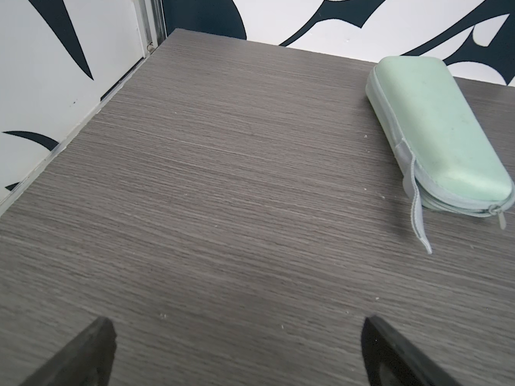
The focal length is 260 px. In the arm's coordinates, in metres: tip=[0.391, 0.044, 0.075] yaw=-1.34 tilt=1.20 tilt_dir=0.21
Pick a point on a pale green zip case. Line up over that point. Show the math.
Pale green zip case: at (440, 133)
Where the gripper would land: (225, 372)
Gap right in the picture ≈ 0.170 m
Gap up in the picture ≈ 0.144 m
Picture right, in the arm's axes = (cos(yaw), sin(yaw)) = (cos(-1.34), sin(-1.34)) = (0.229, -0.973)
Picture up, in the arm's axes = (-sin(yaw), cos(yaw)) = (0.973, 0.229)
Move = gap right · picture right + gap up · picture up = 0.170 · (0.229, -0.973) + 0.144 · (0.973, 0.229) = (0.179, -0.132) m
Target = tip + move = (0.391, 0.044) + (0.179, -0.132) = (0.570, -0.088) m
Distance to move = √(0.179² + (-0.132)²) = 0.222 m
Lined up already (within 0.02 m)? 0.222 ≥ 0.02, so no
